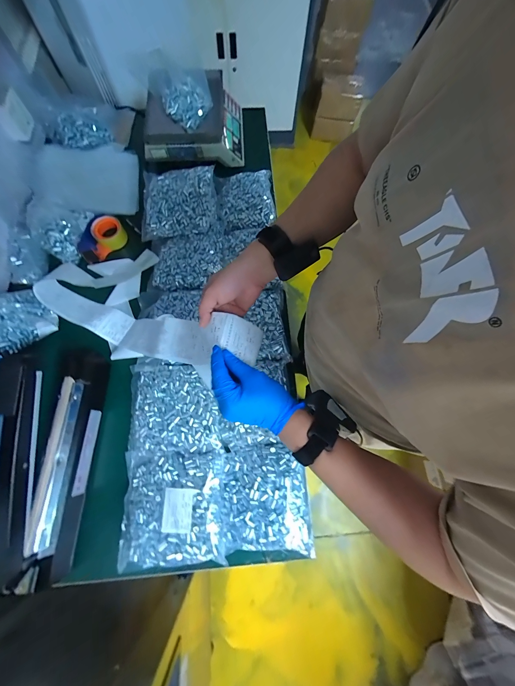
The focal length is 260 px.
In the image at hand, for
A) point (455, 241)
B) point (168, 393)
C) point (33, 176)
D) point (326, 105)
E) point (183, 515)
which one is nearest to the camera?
point (455, 241)

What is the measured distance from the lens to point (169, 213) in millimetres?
717

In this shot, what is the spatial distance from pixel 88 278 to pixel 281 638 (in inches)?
59.86

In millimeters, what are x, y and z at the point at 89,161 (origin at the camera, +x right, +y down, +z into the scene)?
(-536, -577, 825)

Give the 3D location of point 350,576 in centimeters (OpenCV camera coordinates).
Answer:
(40.8, 102.6, 114.1)

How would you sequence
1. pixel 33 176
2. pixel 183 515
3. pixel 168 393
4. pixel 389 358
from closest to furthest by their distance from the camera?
1. pixel 389 358
2. pixel 183 515
3. pixel 168 393
4. pixel 33 176

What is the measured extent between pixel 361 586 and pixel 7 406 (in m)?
1.47

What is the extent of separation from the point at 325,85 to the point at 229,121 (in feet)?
4.00

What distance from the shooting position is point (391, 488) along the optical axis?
0.993 ft

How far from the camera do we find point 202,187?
71.3 centimetres

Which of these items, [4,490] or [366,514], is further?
[4,490]

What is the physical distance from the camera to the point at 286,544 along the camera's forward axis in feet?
1.71

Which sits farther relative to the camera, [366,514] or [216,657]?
[216,657]

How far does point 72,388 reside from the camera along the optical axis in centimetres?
54.5

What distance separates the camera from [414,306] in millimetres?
204

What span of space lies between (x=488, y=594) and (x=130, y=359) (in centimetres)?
69.9

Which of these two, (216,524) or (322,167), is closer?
(322,167)

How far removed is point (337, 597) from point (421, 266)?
1.48 metres

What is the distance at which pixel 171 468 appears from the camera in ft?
1.83

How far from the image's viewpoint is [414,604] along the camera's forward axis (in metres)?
1.11

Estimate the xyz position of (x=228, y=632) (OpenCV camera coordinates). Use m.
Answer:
(-0.114, 1.155, 1.033)

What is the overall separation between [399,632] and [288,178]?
2.48 m

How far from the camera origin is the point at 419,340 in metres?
0.20
